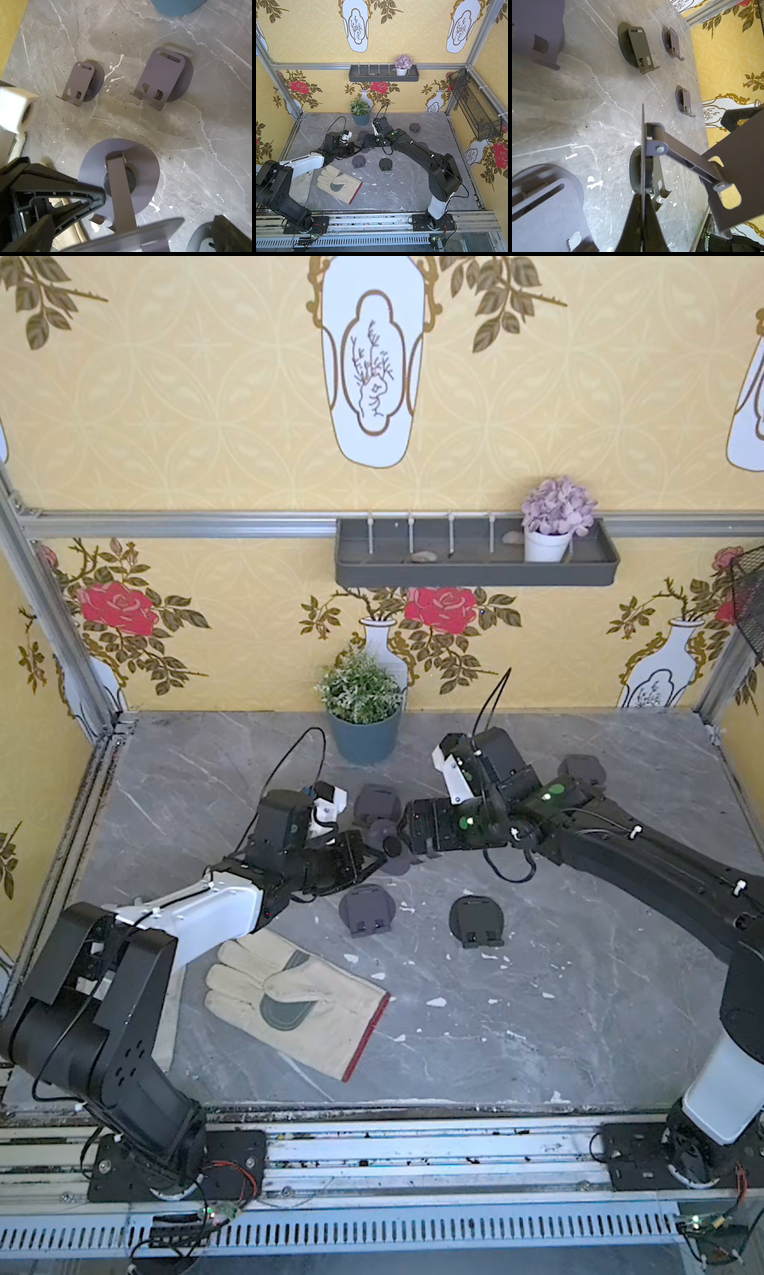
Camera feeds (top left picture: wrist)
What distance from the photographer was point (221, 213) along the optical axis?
0.212 metres

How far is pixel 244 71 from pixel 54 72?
1.245ft

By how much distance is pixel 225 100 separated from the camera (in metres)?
0.236

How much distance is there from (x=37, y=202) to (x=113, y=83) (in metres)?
0.232

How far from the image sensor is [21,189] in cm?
13.2

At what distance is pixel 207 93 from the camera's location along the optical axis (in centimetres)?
24.7

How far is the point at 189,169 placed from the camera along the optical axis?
238 millimetres

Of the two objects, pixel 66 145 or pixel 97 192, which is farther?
pixel 66 145

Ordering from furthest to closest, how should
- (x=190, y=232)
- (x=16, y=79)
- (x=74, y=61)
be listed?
(x=16, y=79) → (x=74, y=61) → (x=190, y=232)

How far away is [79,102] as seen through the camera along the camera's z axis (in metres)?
0.318

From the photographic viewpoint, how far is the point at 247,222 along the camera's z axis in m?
0.199

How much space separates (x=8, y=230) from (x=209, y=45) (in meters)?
0.325

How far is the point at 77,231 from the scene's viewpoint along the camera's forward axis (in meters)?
0.284

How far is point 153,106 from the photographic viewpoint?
26.3cm

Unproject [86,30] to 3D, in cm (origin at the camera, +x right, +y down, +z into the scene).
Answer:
(-8.8, -19.9, 37.6)

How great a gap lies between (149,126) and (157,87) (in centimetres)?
6.1

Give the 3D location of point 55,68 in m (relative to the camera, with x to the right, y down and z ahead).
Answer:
(-0.166, -0.126, 0.397)

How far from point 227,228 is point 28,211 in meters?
0.142

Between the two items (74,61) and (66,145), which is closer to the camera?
(66,145)

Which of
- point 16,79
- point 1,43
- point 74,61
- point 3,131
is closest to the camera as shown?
point 3,131

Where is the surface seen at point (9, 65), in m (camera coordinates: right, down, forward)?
(-0.338, -0.163, 0.487)

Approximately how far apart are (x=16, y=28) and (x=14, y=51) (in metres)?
0.093

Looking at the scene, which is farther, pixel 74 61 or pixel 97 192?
pixel 74 61
